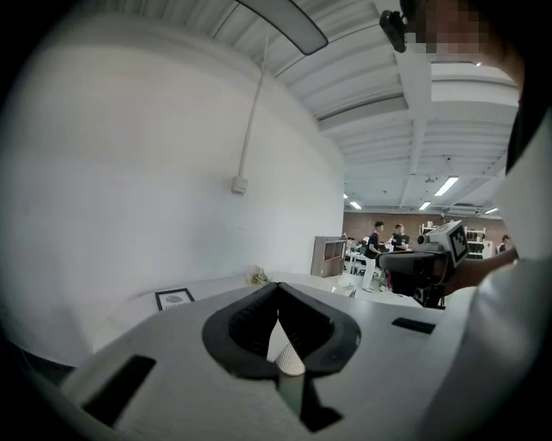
Identify whichever of point (266, 133) and point (353, 158) lies farther from the camera. Answer: point (353, 158)
Identify whichever of point (211, 222) and point (157, 245) lies farther from the camera. Answer: point (211, 222)
Identify whichever of point (297, 298) and point (360, 228) lies farther from the camera. Answer: point (360, 228)
how far apart point (221, 214) and point (360, 228)
Spell it out. Answer: five hundred forty-six centimetres
the depth at point (221, 214)? Spell it out. Answer: seventy-two centimetres
How far apart, point to point, are point (157, 245) and point (353, 158)? Spell it out. Answer: three hundred twenty centimetres
